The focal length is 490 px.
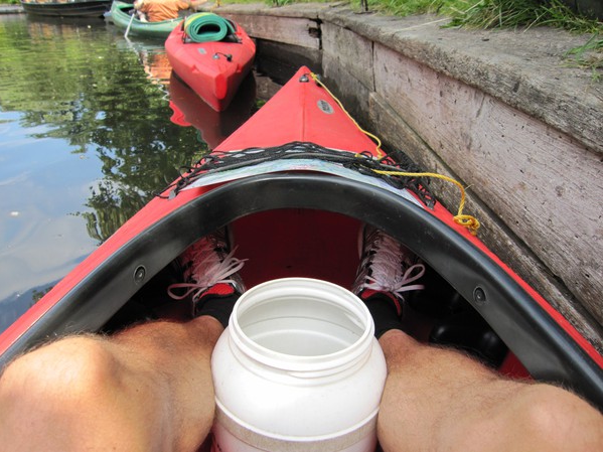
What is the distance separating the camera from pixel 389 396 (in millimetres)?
949

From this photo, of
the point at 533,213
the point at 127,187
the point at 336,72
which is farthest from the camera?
the point at 336,72

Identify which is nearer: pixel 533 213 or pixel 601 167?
pixel 601 167

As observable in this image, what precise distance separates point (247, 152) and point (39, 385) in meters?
0.88

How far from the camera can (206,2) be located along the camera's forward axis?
1035 cm

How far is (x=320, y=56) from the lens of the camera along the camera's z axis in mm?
5047

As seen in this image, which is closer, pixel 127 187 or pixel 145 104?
pixel 127 187

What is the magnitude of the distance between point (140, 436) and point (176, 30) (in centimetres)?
629

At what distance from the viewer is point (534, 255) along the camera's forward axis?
1.48m

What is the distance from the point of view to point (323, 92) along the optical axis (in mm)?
2588

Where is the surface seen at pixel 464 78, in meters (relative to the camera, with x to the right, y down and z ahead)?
(0.60, -0.54, 1.80)

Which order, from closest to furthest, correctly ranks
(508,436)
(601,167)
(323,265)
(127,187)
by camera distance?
(508,436) → (601,167) → (323,265) → (127,187)

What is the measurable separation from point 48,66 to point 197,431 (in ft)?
24.0

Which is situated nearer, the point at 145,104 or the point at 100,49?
the point at 145,104

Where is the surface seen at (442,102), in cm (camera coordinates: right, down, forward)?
(61, -54, 214)

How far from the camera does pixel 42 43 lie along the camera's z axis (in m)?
9.30

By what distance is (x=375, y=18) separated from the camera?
3291 millimetres

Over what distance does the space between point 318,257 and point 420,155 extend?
0.89 metres

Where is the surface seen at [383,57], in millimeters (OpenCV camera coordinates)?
(501, -1034, 3014)

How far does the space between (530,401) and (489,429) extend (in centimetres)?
8

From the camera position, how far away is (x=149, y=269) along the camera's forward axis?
112 cm

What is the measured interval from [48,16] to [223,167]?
664 inches

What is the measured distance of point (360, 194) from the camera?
1185 millimetres
